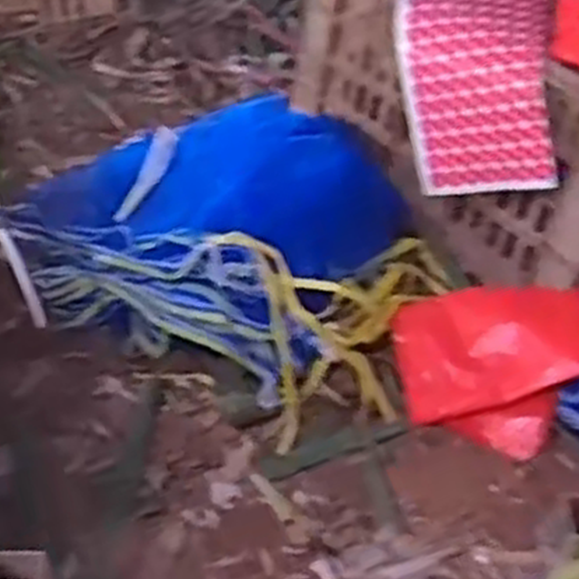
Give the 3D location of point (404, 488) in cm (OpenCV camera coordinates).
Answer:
(11.9, 20.9, 104.1)

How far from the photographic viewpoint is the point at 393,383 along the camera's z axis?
1091 millimetres

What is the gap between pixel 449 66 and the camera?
3.590ft

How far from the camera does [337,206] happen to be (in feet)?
3.843

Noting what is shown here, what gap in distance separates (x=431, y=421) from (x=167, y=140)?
1.636 ft

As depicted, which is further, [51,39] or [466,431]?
[51,39]

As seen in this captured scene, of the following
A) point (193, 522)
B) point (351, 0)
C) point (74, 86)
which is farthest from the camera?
point (74, 86)

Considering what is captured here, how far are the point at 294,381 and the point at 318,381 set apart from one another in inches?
1.29

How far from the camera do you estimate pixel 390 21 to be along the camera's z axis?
1189 mm

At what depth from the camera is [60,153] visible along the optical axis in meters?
1.360

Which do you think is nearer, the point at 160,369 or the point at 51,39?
the point at 160,369

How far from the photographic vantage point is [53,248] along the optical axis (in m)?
1.176

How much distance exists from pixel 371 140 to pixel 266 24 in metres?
0.397

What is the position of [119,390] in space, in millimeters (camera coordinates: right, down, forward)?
(-190, 113, 1068)

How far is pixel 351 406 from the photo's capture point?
3.489 feet

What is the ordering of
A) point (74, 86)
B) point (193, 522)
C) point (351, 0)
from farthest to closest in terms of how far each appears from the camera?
point (74, 86)
point (351, 0)
point (193, 522)

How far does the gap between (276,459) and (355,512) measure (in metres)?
0.103

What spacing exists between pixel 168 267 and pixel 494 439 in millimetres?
403

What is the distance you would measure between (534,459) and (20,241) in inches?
26.15

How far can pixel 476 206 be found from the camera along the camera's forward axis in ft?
3.943

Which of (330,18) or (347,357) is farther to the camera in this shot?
(330,18)

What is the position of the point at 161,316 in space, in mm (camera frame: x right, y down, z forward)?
(-144, 30, 1075)

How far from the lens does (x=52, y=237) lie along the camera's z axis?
1193 millimetres
